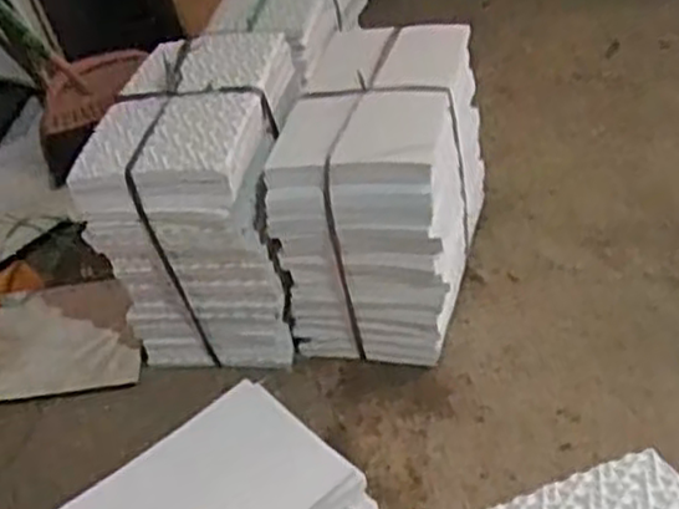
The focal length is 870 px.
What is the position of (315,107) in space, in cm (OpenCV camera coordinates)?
(-2.3, -14.0, 84.1)

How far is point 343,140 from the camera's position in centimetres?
78.0

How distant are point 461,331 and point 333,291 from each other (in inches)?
6.00

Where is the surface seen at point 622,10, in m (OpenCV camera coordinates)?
(0.464, -0.399, 1.440)

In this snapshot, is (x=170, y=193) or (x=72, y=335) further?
(x=72, y=335)

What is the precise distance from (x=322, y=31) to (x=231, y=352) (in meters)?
0.432

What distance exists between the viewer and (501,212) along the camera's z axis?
1.053 m

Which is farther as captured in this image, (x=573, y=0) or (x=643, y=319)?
(x=573, y=0)

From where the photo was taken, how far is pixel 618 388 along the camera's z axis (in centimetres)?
81.2

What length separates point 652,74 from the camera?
1275mm

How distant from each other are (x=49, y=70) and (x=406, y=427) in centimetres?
74.1

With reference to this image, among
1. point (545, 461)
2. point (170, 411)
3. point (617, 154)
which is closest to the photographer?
point (545, 461)

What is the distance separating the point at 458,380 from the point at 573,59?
0.694m

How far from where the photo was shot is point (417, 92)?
825 mm

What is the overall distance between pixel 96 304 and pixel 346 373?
12.01 inches

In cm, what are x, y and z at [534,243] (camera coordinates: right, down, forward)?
(22.7, -1.3, 101.5)

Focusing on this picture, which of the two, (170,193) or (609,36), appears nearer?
(170,193)

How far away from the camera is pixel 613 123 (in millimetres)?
1190

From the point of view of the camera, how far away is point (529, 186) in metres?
1.089

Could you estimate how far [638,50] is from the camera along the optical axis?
134.3cm

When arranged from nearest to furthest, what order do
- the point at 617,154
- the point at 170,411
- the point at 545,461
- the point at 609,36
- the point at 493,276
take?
the point at 545,461 → the point at 170,411 → the point at 493,276 → the point at 617,154 → the point at 609,36

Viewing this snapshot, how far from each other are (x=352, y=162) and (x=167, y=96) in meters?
0.224

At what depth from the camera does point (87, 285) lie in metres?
1.012
